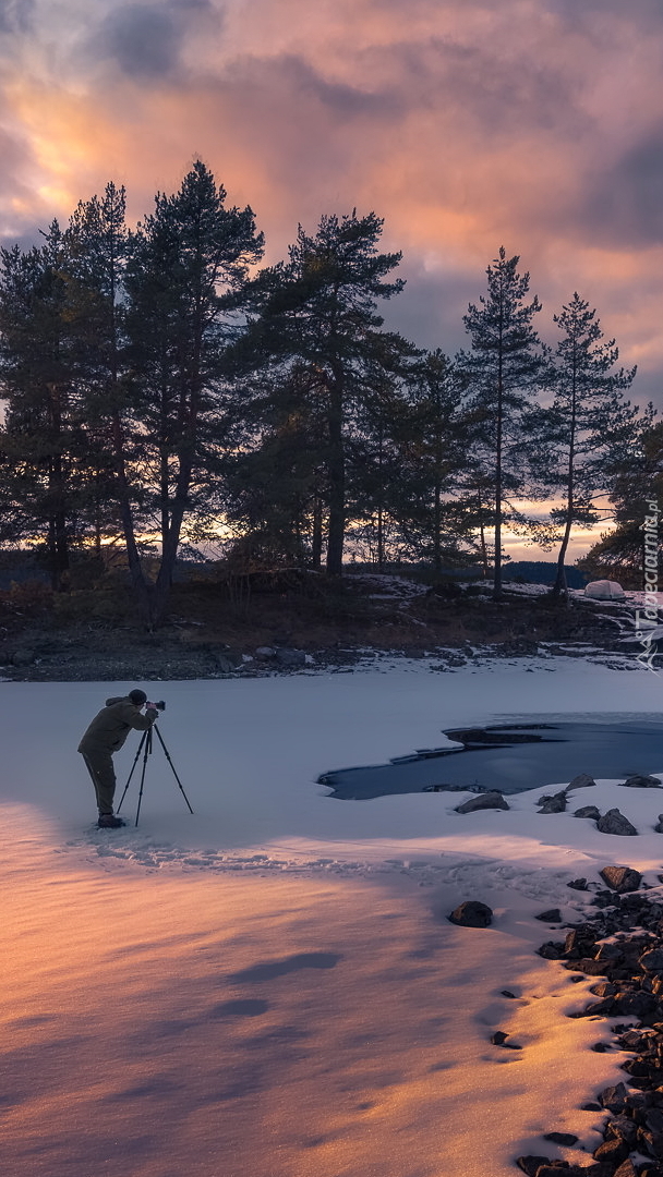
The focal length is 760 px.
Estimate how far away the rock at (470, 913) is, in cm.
596.1
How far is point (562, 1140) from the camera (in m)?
3.28
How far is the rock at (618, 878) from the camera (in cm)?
661.3
